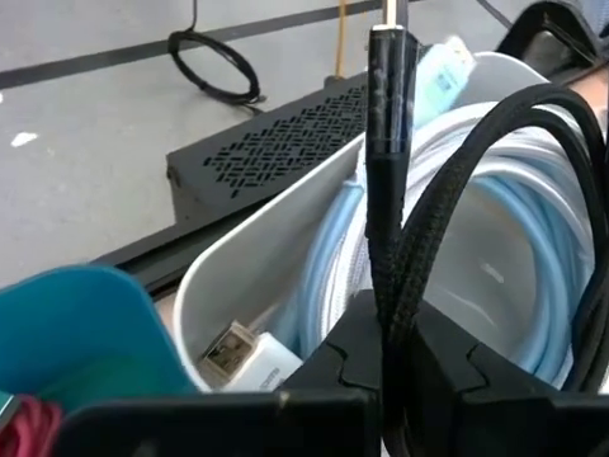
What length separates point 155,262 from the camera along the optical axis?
0.574 ft

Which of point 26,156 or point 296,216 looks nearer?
point 296,216

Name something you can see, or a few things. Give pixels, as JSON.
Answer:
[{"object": "black braided USB cable", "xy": [451, 180]}, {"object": "white bin", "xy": [255, 241]}]

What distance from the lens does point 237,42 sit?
4.953 feet

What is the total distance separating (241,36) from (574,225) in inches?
62.71

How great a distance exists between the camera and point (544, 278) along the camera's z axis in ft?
0.486

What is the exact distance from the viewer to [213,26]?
1536 mm

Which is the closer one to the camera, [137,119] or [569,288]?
[569,288]

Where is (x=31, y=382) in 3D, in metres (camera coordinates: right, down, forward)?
(-0.084, 0.048, 0.135)

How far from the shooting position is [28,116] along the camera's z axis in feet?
3.985

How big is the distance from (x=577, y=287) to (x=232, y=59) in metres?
1.256

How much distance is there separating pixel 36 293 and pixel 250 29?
64.59 inches

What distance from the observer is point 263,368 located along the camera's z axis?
0.373ft

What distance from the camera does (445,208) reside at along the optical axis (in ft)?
0.297

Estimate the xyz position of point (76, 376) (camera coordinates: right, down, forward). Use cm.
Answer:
(-7.5, 4.9, 14.4)

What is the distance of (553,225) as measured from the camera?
0.484 ft

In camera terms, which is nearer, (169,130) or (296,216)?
(296,216)

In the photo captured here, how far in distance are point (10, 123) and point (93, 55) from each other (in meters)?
0.346
